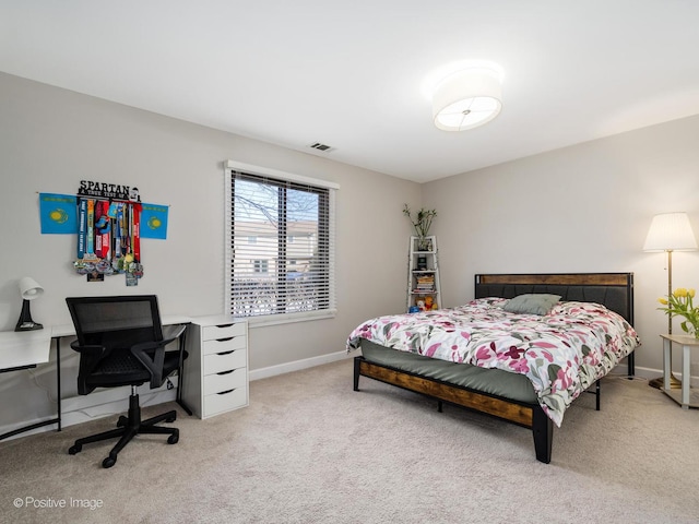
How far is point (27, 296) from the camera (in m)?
2.31
